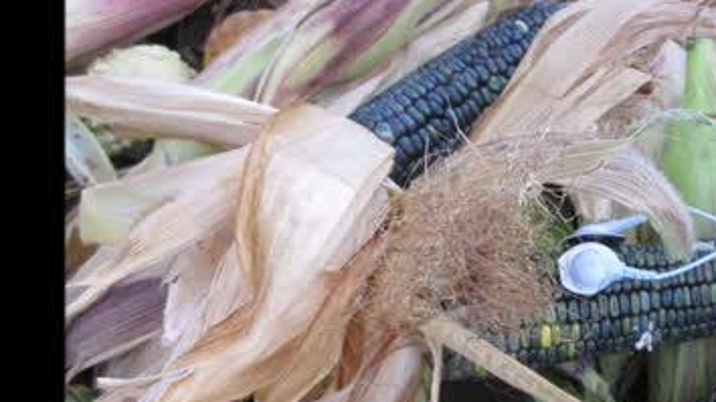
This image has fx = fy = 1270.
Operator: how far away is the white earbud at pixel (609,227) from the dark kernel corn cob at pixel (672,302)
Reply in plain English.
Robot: It comes to 32mm.
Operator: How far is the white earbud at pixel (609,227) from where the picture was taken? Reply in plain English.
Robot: The depth is 406mm.
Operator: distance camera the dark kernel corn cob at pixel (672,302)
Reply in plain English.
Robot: It's roughly 412mm from the lens.
